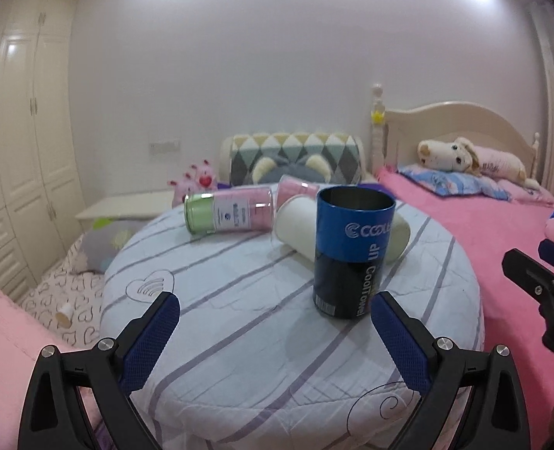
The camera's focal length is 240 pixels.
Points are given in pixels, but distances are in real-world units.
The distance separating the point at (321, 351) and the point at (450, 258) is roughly 9 inches.
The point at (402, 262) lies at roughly 11 inches from the camera.
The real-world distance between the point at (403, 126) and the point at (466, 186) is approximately 20 inches.
